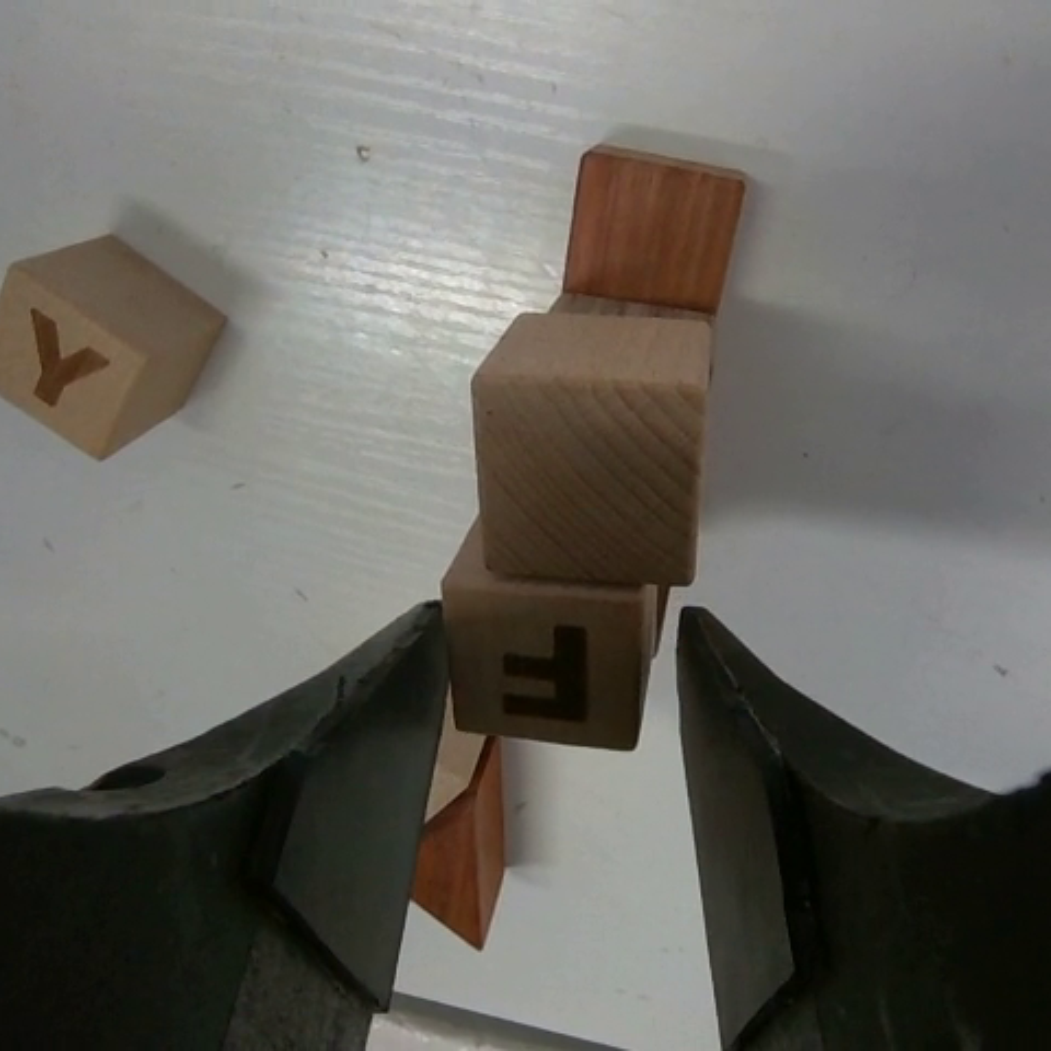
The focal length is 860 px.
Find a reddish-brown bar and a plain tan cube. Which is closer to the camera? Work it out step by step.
Reddish-brown bar: at (653, 226), depth ≈ 15.5 cm
Plain tan cube: at (592, 449), depth ≈ 11.3 cm
Comparison: 11.3 < 15.5
Closer to the camera: plain tan cube
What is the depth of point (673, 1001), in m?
0.29
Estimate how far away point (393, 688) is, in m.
0.11
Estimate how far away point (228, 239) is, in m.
0.18
